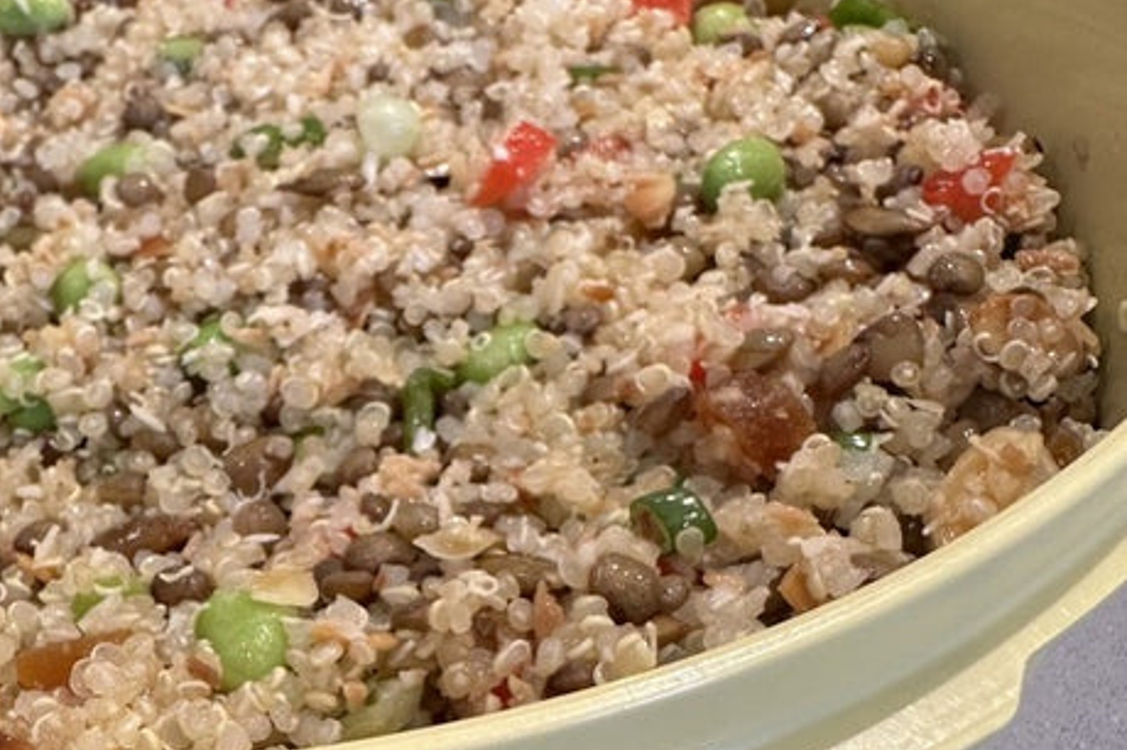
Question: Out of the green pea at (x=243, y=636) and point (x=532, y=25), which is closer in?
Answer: green pea at (x=243, y=636)

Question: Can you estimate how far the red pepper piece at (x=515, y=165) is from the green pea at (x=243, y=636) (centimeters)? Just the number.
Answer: 8.9

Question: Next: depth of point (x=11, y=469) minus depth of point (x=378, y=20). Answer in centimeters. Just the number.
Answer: -7.0

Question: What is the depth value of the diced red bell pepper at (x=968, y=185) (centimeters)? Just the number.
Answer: 29.4

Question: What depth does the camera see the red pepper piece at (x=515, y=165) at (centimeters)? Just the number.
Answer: 31.3

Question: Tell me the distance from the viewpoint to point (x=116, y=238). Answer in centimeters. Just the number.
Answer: 31.4

